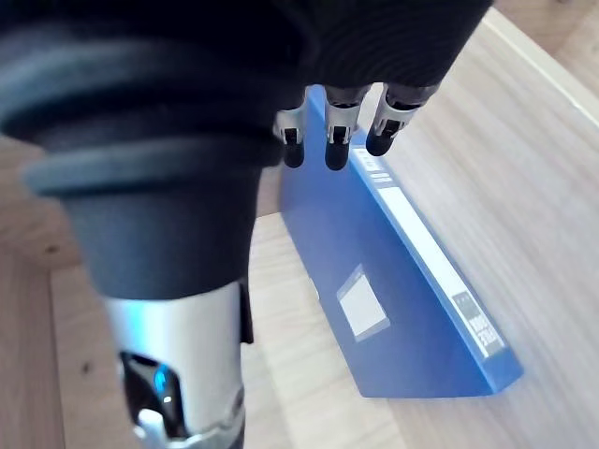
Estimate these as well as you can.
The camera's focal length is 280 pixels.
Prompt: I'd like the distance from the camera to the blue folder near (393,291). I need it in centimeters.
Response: 23.6

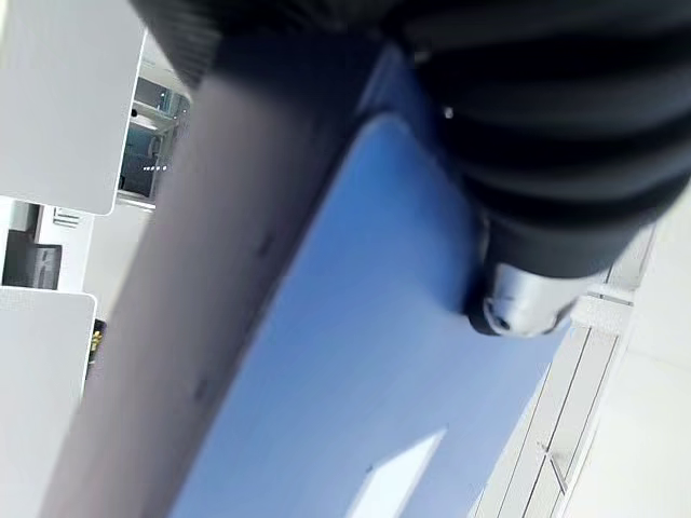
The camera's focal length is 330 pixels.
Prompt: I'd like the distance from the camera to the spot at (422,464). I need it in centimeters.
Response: 11.1

